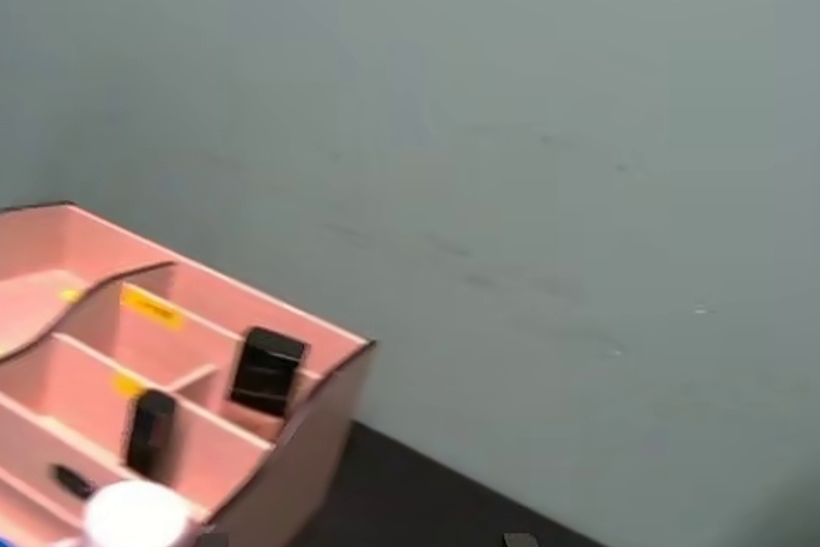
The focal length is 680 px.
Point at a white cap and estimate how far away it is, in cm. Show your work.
Pixel: (135, 520)
Edges: (84, 534), (184, 544)
Apparent size = sqrt((184 - 84)^2 + (544 - 534)^2) = 100 px
True size ≈ 3.4 cm
Depth = focal length * true size / apparent size = 680 * 3.4 / 100 = 23.1 cm
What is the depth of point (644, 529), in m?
0.56
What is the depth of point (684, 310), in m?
0.50
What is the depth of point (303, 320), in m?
0.46
